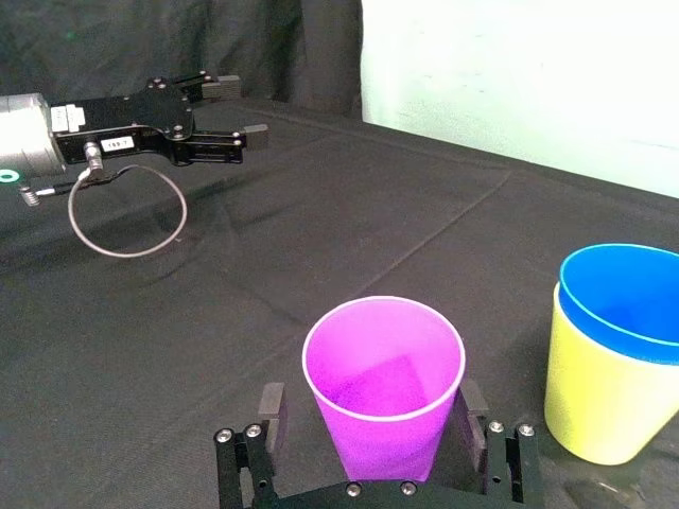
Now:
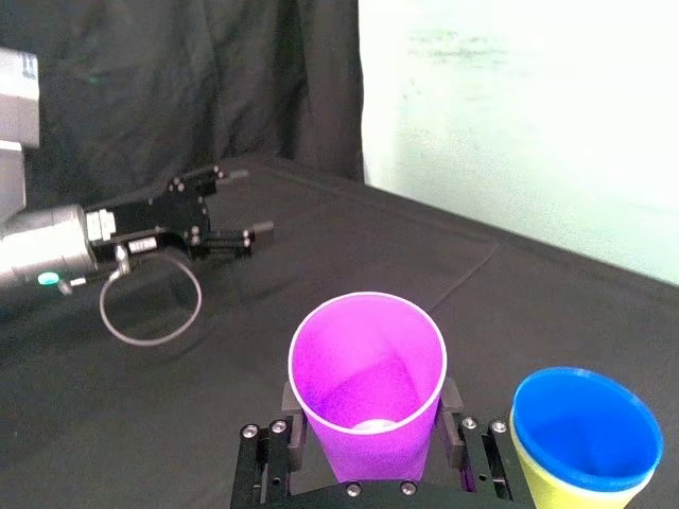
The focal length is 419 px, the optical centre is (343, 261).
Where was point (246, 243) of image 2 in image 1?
[236, 142]
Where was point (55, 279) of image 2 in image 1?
[15, 177]
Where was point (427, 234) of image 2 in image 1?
[433, 164]
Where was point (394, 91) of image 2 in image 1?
[395, 33]
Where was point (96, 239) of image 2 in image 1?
[61, 130]
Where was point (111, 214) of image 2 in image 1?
[81, 108]
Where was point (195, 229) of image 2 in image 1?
[178, 127]
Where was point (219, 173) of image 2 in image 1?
[205, 76]
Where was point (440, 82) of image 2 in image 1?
[445, 19]
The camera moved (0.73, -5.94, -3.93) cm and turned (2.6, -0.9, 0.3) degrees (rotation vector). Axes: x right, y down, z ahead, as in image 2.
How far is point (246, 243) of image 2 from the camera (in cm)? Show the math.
In image 1: (236, 142)
Lens distortion: small
Corrected for the turn = (236, 142) rotated by (-2.6, 0.9, -0.3) degrees = (244, 163)
Parallax in y = 163 - 243 = -80 px
Pixels from centre = 163 - 261 = -98 px
Depth = (focal length · move down - pixels from centre · move ahead) / parallax = (419 · (-5.94) - (-98) · (-3.93)) / (-80) = (-2488.86 - 385.14) / (-80) = -2874 / (-80) = 35.9 cm
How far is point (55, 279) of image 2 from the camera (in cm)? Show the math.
In image 1: (15, 177)
Lens distortion: small
Corrected for the turn = (15, 177) rotated by (-2.6, 0.9, -0.3) degrees = (28, 199)
Parallax in y = 199 - 279 = -80 px
Pixels from centre = 199 - 261 = -62 px
Depth = (focal length · move down - pixels from centre · move ahead) / parallax = (419 · (-5.94) - (-62) · (-3.93)) / (-80) = (-2488.86 - 243.66) / (-80) = -2732.52 / (-80) = 34.2 cm
